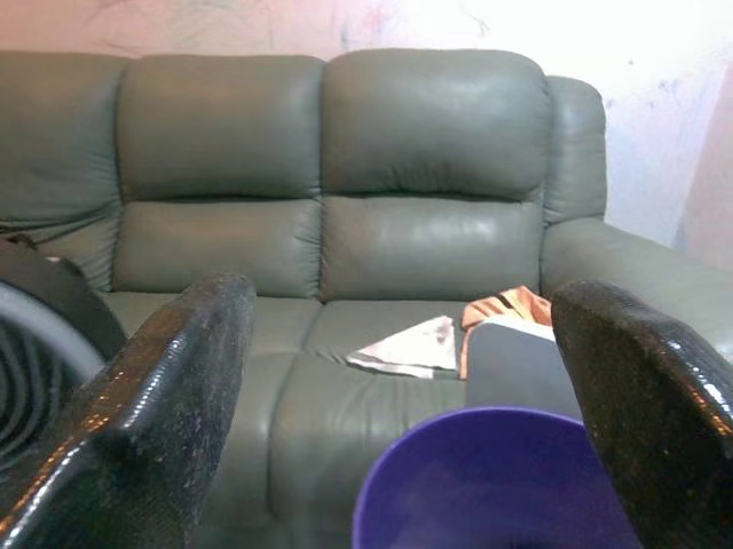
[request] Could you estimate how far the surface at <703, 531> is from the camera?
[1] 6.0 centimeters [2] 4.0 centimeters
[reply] [1]
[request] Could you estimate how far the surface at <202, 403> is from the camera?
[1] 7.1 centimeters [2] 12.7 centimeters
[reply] [1]
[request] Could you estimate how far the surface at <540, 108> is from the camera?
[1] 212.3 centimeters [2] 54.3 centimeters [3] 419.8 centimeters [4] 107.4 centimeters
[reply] [4]
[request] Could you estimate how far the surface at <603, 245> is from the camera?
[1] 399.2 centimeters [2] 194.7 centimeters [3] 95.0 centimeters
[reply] [3]
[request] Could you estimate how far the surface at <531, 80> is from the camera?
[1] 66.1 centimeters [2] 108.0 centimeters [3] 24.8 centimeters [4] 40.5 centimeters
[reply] [2]
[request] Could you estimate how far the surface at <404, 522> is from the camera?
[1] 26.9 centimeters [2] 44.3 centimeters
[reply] [2]
